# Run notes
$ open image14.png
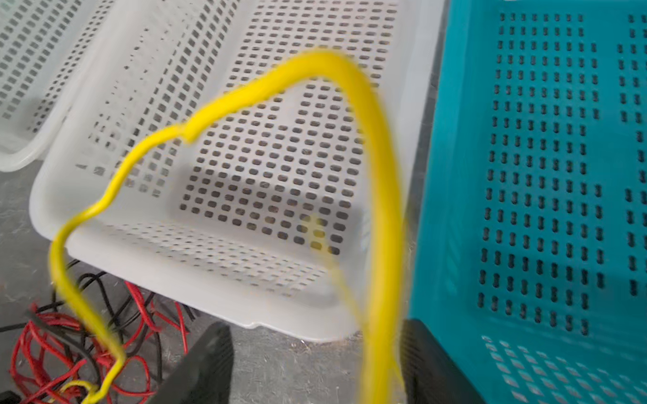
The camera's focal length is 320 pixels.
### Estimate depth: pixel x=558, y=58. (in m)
0.278

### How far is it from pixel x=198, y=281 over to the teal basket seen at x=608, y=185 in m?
0.298

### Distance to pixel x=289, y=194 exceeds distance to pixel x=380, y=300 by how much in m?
0.194

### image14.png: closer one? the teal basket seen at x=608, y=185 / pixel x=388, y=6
teal basket seen at x=608, y=185

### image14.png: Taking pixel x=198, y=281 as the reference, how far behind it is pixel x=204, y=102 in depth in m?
0.156

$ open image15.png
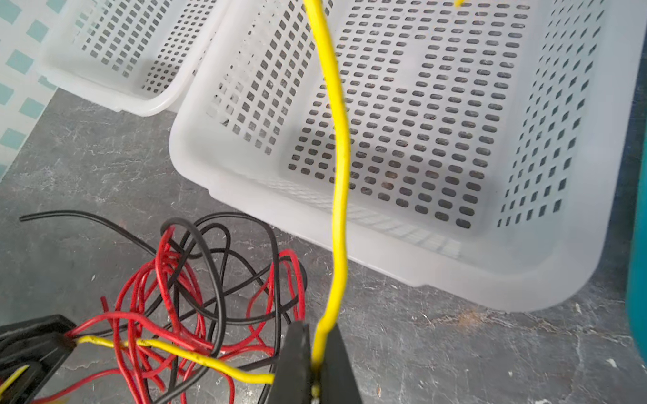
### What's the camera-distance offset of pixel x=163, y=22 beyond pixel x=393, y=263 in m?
0.273

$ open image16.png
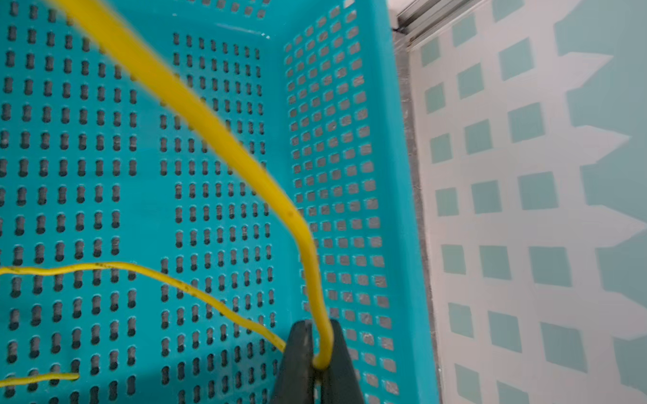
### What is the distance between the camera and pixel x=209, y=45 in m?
0.242

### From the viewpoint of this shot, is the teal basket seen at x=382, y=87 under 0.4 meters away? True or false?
True

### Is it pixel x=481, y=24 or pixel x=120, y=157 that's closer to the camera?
pixel x=120, y=157

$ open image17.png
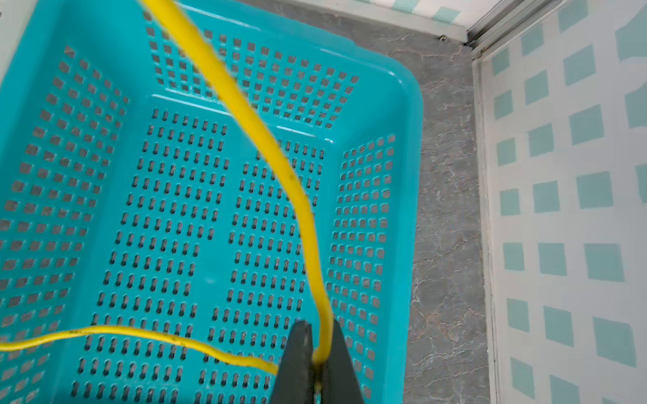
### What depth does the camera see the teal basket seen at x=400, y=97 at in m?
0.252

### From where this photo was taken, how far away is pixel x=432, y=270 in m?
0.356

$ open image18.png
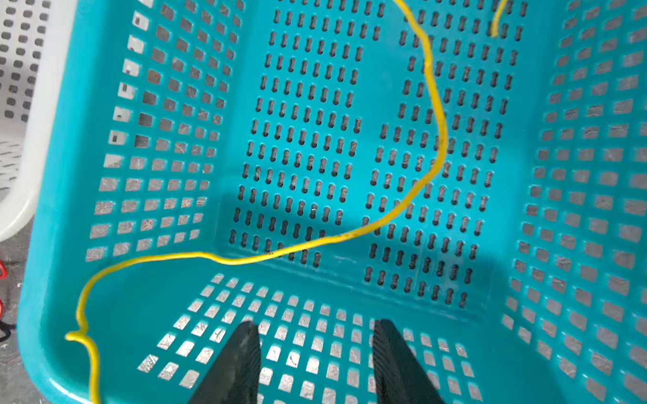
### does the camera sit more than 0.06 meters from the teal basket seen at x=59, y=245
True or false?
True

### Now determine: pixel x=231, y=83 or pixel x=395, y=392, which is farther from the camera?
pixel x=231, y=83

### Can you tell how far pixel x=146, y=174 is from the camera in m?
0.170

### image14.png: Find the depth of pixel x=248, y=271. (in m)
0.216

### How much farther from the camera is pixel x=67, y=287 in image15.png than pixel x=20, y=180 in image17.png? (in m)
0.201

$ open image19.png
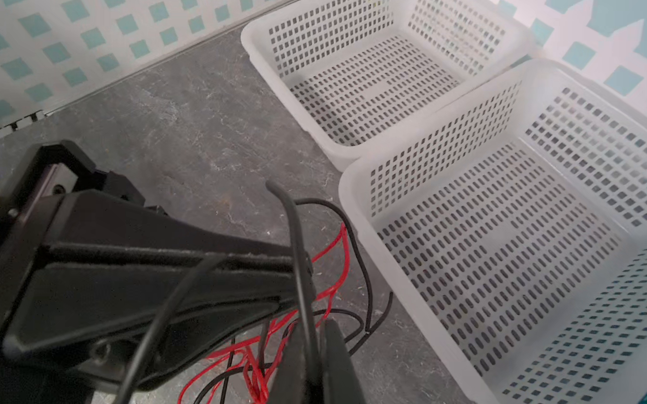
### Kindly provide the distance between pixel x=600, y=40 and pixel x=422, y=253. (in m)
0.361

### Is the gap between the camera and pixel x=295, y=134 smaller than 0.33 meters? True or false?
False

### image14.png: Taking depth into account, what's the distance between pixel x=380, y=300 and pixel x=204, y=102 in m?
0.312

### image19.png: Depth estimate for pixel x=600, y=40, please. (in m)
0.417

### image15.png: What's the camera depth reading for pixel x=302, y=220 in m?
0.185

